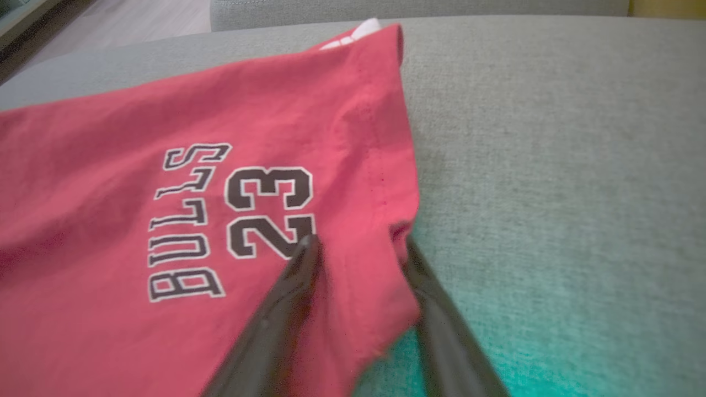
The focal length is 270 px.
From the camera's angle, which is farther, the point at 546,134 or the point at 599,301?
the point at 546,134

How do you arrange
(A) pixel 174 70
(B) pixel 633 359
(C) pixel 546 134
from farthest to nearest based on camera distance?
(A) pixel 174 70 → (C) pixel 546 134 → (B) pixel 633 359

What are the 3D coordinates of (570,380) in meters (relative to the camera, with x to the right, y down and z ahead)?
(0.056, 0.041, 0.068)

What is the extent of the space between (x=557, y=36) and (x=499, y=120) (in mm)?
73

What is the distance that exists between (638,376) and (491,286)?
0.041 meters

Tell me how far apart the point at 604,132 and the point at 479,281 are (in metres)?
0.078

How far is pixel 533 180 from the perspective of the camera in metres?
0.095

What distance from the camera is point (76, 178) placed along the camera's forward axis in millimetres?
109

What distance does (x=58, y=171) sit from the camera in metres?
0.108

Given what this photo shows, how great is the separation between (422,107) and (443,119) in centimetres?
1.3

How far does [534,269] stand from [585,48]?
0.121m

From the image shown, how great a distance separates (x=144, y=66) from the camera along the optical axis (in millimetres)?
218

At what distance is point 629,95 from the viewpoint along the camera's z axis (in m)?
0.106

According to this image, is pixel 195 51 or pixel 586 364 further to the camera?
pixel 195 51

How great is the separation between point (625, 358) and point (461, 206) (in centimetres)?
6.0

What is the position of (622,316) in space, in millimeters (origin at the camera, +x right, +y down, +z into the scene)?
(74, 26, 71)

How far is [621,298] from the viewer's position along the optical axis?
0.240 ft

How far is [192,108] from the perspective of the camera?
113 millimetres

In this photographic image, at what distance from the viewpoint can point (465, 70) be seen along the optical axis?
0.431ft

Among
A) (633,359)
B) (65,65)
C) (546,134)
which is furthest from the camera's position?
(65,65)

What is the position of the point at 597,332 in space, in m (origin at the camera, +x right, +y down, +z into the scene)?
(0.066, 0.030, 0.071)

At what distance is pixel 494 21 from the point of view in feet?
0.495

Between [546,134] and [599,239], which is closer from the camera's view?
[599,239]
